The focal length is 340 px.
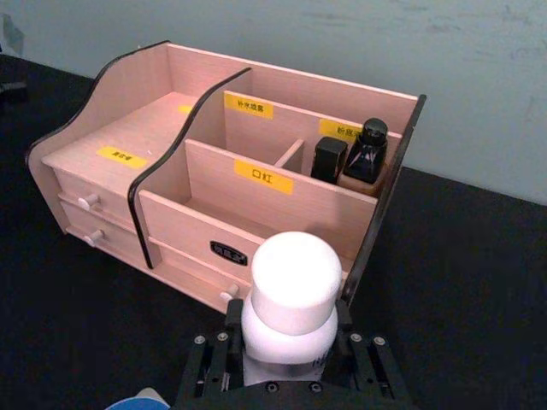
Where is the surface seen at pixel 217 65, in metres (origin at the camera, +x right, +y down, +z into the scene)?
(-0.056, -0.146, 0.349)

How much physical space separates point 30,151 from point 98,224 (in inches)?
3.13

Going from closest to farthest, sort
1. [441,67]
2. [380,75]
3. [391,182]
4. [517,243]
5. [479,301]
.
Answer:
1. [391,182]
2. [479,301]
3. [517,243]
4. [441,67]
5. [380,75]

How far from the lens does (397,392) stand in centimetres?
11.1

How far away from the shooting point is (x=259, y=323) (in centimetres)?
13.2

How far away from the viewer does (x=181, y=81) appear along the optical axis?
0.384m

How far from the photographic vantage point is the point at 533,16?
1.026ft

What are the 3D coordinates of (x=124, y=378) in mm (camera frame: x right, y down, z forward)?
(-102, 121, 231)

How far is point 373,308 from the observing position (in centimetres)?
28.2

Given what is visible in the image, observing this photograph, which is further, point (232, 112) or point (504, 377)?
point (232, 112)

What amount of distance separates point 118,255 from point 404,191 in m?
0.323

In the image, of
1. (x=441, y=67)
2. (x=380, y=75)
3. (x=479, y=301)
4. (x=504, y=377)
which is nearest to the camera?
(x=504, y=377)

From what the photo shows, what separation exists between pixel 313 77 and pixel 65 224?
0.903 feet

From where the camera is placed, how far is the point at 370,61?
399mm

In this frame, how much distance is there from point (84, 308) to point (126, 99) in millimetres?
205

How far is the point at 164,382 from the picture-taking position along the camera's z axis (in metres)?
0.231

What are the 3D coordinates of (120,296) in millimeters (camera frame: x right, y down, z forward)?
(-126, 77, 279)

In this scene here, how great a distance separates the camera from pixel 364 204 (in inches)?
8.82

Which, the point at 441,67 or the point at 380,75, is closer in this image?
the point at 441,67

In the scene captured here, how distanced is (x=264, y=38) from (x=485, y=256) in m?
0.366

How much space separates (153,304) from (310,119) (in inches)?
7.87

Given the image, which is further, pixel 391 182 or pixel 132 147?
pixel 132 147

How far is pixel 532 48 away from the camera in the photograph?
0.326 metres
